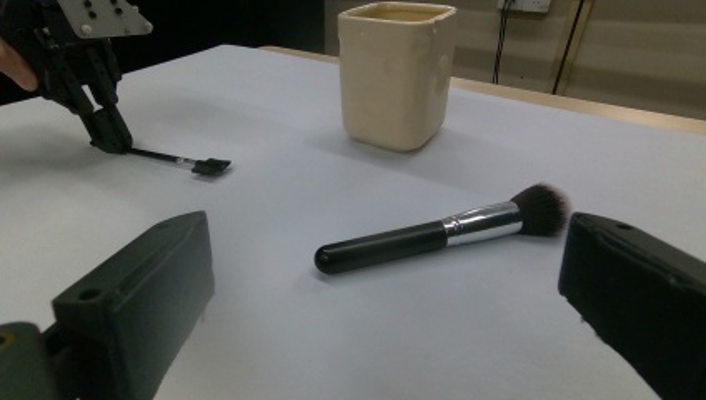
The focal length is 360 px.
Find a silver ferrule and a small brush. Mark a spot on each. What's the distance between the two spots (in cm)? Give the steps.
Silver ferrule: at (492, 220), depth ≈ 22.4 cm
Small brush: at (530, 215), depth ≈ 22.5 cm
Difference across the image ≈ 2.5 cm
Depth difference = 22.5 - 22.4 = 0.1 cm
Distance = √(difference across the image² + depth difference²) = √(2.5² + 0.1²) = 2.5 cm
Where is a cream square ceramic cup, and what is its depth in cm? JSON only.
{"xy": [395, 35], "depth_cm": 26.2}
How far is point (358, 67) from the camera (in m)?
0.292
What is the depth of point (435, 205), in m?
0.261
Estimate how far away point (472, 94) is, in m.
0.430
